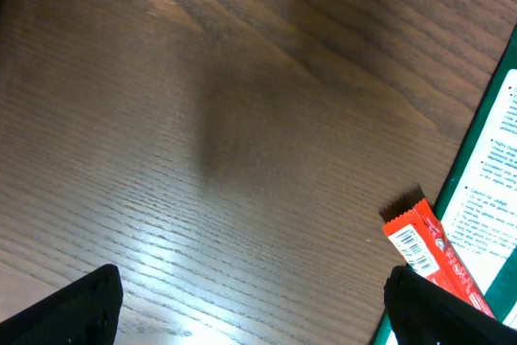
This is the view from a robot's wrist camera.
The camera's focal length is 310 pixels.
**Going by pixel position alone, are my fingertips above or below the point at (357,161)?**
below

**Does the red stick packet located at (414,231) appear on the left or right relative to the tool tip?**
right

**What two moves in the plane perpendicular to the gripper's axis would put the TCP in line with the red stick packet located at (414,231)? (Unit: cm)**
10.0 cm to the right, then 4.3 cm down

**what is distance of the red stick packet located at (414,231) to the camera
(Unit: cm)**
19.0 cm

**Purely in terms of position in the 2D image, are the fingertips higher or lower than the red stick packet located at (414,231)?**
lower

